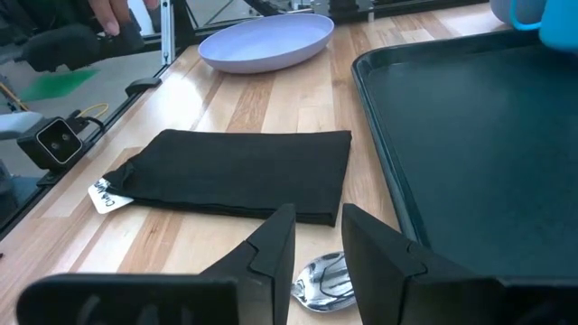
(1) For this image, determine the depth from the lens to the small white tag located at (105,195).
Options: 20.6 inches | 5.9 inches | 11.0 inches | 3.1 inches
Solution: 11.0 inches
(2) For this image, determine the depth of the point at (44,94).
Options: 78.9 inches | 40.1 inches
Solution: 78.9 inches
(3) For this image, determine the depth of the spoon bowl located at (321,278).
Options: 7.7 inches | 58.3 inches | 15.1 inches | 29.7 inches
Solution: 7.7 inches
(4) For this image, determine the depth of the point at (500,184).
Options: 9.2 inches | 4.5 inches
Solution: 9.2 inches
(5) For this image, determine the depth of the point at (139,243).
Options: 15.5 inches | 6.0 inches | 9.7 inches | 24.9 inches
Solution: 9.7 inches
